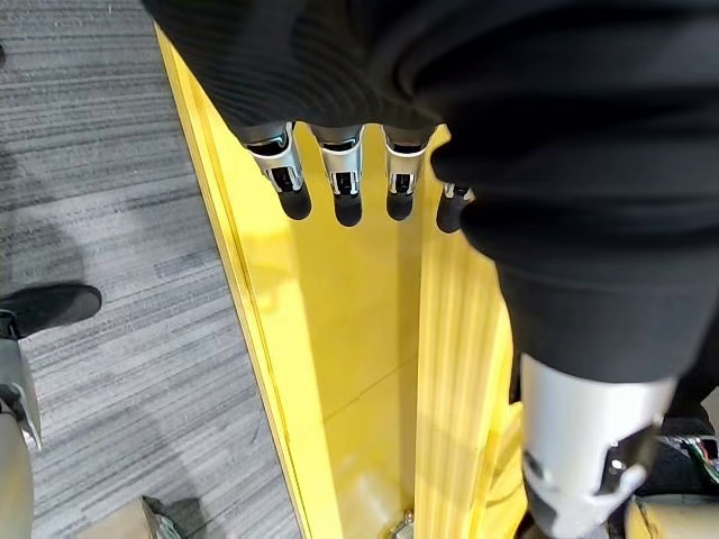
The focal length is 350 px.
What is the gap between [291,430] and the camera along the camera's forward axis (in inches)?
25.13

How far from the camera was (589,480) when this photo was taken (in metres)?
0.076

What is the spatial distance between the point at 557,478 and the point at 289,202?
5.54 inches

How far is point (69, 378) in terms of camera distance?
56.7cm

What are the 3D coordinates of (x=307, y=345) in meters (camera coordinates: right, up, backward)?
(-0.102, -0.095, -0.596)

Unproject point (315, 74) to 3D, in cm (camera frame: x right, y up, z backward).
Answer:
(-1.0, 4.2, -6.9)

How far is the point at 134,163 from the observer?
53.2cm

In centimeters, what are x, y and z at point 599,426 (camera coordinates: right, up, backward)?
(4.5, -2.7, -6.9)

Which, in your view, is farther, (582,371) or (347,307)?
(347,307)

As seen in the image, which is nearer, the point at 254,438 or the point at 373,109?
the point at 373,109

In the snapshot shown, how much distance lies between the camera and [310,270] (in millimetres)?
548

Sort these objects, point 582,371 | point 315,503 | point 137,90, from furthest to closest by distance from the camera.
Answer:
point 315,503
point 137,90
point 582,371

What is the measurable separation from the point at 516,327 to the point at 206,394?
2.574ft

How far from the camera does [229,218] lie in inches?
17.27

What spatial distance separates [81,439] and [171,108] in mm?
573

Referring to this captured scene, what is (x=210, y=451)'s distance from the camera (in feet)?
2.587

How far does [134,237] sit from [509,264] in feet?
2.111

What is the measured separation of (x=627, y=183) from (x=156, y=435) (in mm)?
838

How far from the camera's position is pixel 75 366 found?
0.567 meters

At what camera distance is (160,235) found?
585 millimetres

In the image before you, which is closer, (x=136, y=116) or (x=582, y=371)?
(x=582, y=371)

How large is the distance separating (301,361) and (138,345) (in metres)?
0.290

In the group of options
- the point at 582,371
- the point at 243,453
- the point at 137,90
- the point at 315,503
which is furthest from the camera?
the point at 243,453
